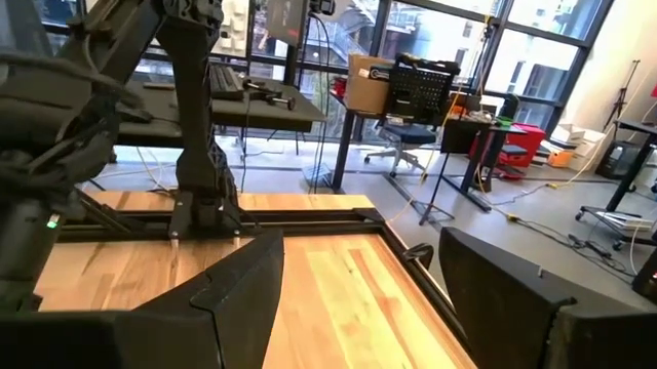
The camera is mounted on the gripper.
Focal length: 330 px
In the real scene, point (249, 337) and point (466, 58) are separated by 4.43 meters, point to point.
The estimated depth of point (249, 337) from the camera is 0.07 meters.
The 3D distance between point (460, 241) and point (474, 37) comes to 4.43 meters.
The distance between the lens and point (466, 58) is 3.93 meters.
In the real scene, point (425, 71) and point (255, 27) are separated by 1.69 meters, point to point.
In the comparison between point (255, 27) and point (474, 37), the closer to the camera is point (255, 27).
